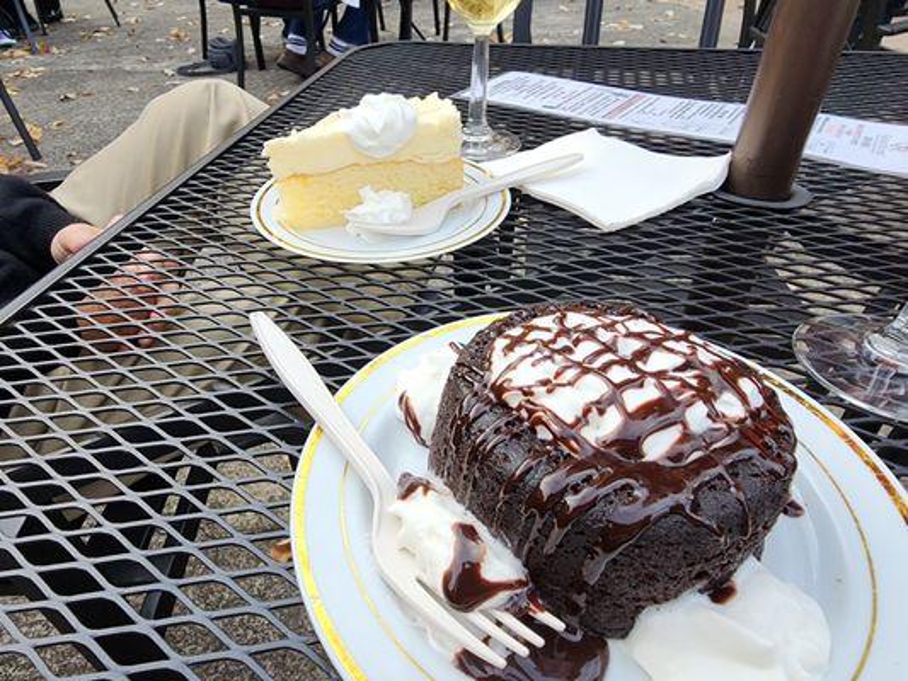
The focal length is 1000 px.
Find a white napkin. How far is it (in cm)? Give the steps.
Position in the image: (615, 179)
Opposite edges: (482, 164), (721, 184)
Apparent size = √((721 − 482)² + (184 − 164)²) = 240 px
Real size ≈ 13.8 cm
Distance from the camera = focal length × real size ÷ apparent size = 1000 × 13.8 ÷ 240 = 57.5 cm
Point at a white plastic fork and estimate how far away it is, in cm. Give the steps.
Position in the image: (382, 516)
Opposite edges: (249, 315), (501, 666)
Apparent size = √((501 − 249)² + (666 − 315)²) = 432 px
Real size ≈ 15.8 cm
Distance from the camera = focal length × real size ÷ apparent size = 1000 × 15.8 ÷ 432 = 36.6 cm
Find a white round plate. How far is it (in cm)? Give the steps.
Position in the image: (392, 247)
Opposite edges: (263, 234), (501, 220)
Apparent size = √((501 − 263)² + (234 − 220)²) = 238 px
Real size ≈ 12.5 cm
Distance from the camera = focal length × real size ÷ apparent size = 1000 × 12.5 ÷ 238 = 52.5 cm
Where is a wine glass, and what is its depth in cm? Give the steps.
Position in the image: (859, 360)
Opposite edges: (803, 324), (907, 389)
Apparent size = √((907 − 803)² + (389 − 324)²) = 123 px
Real size ≈ 5.5 cm
Distance from the camera = focal length × real size ÷ apparent size = 1000 × 5.5 ÷ 123 = 44.7 cm
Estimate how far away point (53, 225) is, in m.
0.727
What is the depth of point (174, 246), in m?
0.544
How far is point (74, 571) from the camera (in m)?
0.374
